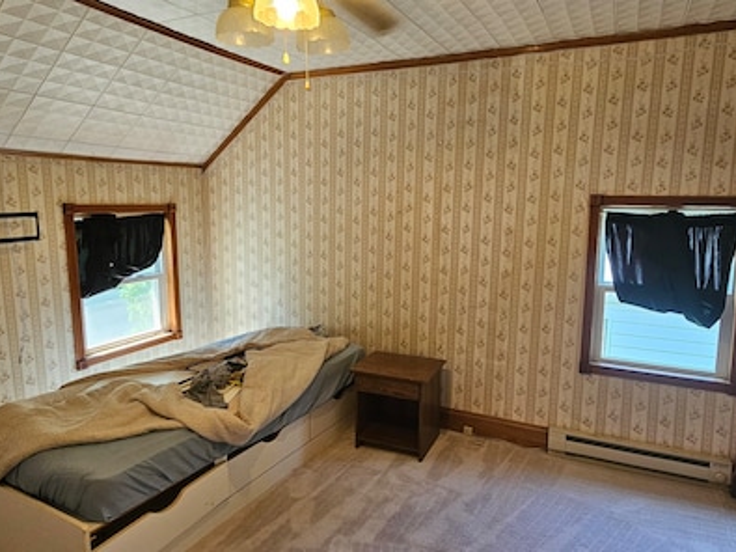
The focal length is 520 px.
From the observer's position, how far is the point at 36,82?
9.02ft

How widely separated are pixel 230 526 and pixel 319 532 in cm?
44

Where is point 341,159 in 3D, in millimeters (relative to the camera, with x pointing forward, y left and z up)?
(3695, 174, 826)

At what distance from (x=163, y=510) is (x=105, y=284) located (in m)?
2.08

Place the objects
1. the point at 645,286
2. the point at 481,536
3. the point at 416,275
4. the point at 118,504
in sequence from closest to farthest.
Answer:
the point at 118,504, the point at 481,536, the point at 645,286, the point at 416,275

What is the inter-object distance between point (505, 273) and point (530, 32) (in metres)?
1.39

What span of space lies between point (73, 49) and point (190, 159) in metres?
1.61

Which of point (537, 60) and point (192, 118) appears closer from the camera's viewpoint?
point (537, 60)

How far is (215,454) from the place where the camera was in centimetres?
248

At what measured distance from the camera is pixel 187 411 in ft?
8.10

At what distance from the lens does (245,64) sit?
3.42 metres

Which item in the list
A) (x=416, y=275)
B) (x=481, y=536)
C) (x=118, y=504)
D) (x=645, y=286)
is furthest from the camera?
(x=416, y=275)

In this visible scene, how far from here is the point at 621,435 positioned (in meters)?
3.04

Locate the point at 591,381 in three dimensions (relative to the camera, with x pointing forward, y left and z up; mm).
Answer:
(3084, -1368, -641)

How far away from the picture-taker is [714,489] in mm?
2732

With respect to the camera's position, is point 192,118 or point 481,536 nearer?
point 481,536

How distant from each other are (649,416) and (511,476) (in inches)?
35.0

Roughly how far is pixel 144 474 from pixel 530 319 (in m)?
2.25

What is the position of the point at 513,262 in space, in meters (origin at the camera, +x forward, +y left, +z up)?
(3.21, -0.92, 0.09)

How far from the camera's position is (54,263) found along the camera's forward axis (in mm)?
3487

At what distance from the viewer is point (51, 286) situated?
3.48 metres

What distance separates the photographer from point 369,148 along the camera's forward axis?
359 cm
